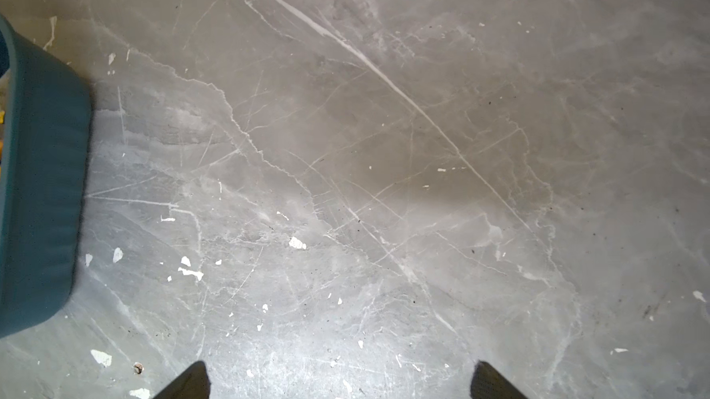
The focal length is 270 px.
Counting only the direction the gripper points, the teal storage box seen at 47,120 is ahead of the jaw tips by 15.7 cm.
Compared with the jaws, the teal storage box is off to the left.
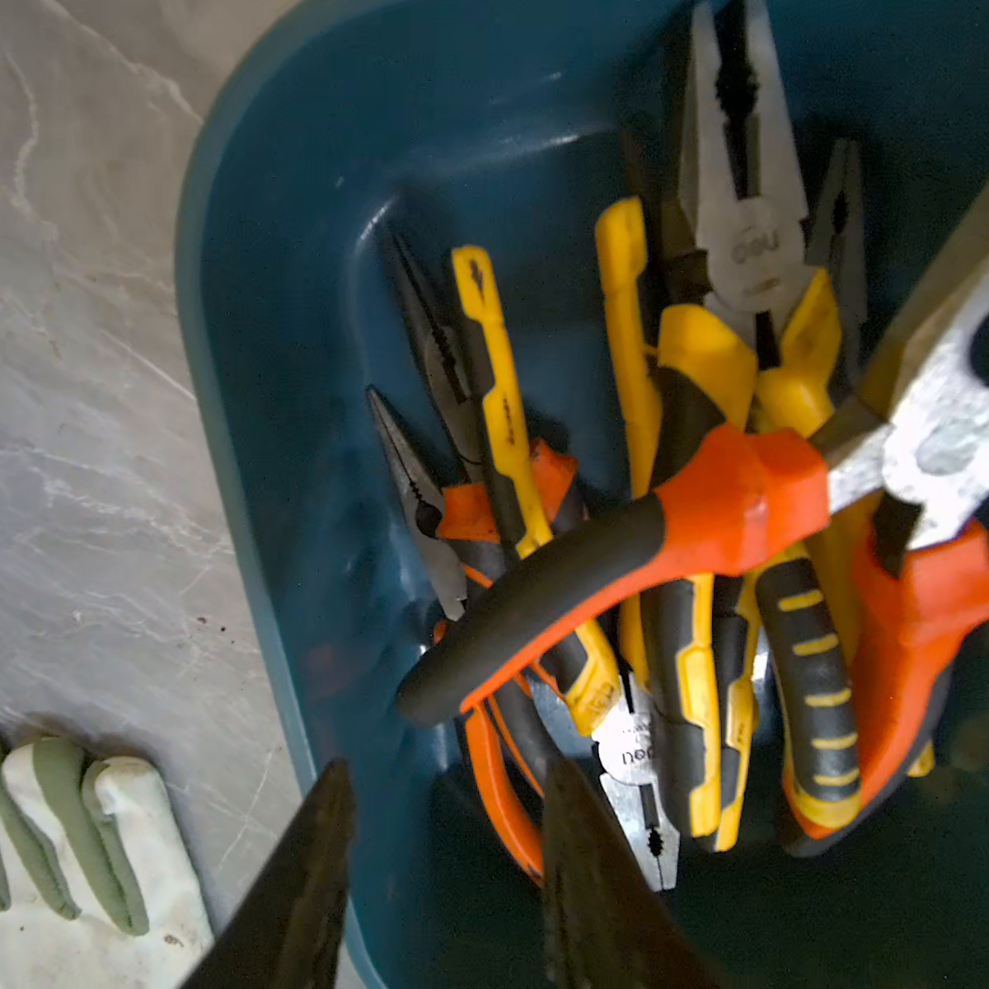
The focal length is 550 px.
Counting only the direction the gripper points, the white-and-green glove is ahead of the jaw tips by 8.0 cm.
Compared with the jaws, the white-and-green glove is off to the left.
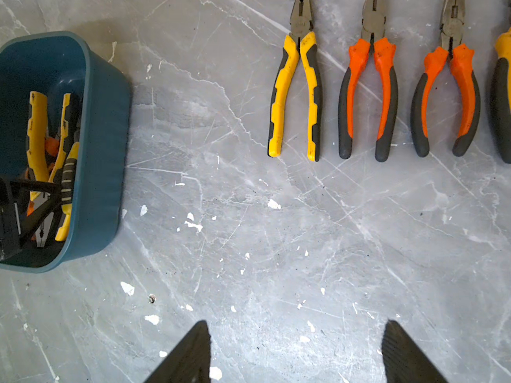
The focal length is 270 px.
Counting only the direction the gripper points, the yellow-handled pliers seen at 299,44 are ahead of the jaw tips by 24.5 cm.
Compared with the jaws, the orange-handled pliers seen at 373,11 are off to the right.
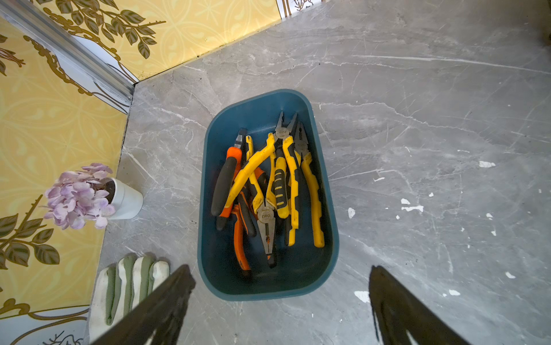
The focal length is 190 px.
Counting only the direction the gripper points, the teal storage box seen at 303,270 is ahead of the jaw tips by 10.1 cm.
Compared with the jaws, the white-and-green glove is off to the left.
